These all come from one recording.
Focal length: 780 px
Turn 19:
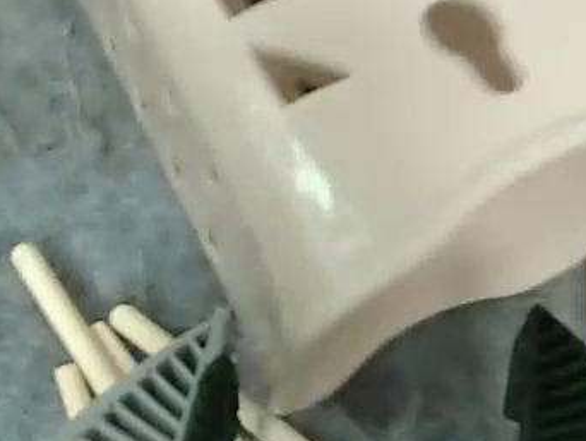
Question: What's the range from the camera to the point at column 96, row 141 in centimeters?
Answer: 16.6 cm.

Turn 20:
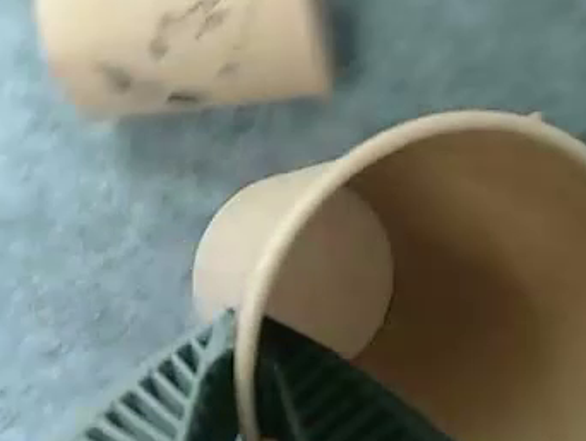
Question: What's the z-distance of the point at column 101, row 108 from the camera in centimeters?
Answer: 28.6 cm.

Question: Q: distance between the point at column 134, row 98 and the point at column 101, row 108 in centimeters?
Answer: 1.6 cm.

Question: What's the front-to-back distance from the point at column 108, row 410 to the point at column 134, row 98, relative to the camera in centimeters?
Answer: 17.0 cm.

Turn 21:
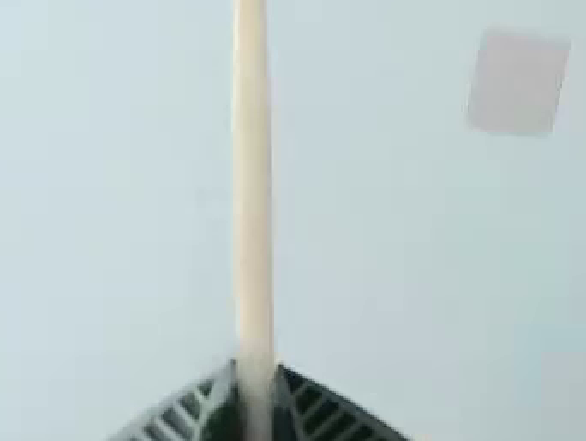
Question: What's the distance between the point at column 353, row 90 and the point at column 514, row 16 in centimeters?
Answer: 9.4 cm.

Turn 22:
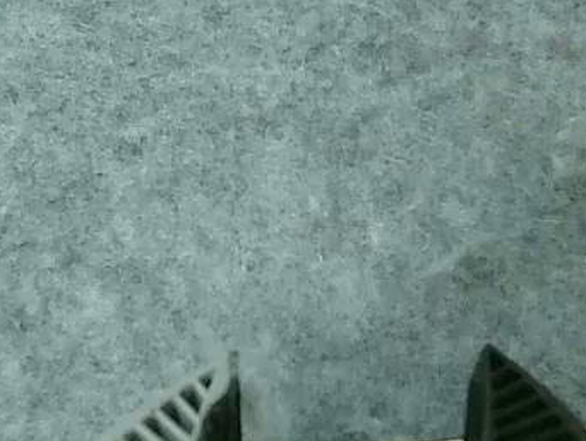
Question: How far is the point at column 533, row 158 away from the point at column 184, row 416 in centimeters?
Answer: 12.1 cm.

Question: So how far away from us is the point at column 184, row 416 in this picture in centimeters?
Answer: 10.9 cm.

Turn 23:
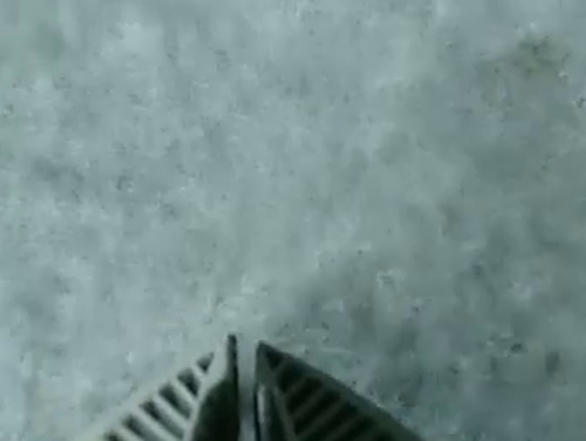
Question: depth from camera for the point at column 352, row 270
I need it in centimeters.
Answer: 15.3 cm.

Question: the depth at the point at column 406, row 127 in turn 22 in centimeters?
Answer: 19.5 cm.

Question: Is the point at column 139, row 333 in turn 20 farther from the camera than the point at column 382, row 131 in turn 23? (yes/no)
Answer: Yes.

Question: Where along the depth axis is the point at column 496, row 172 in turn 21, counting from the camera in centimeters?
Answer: 45.0 cm.

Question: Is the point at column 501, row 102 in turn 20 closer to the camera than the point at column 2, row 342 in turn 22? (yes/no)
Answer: No.

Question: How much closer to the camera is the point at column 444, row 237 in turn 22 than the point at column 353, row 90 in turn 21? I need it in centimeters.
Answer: 23.7 cm.

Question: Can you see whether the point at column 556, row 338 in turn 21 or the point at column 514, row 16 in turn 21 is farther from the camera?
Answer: The point at column 556, row 338 in turn 21.

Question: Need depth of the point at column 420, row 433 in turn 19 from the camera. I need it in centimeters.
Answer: 14.3 cm.

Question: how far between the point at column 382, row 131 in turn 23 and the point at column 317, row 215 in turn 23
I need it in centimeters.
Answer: 2.2 cm.

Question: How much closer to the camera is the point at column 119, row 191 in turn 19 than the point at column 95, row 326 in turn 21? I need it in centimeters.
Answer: 28.4 cm.

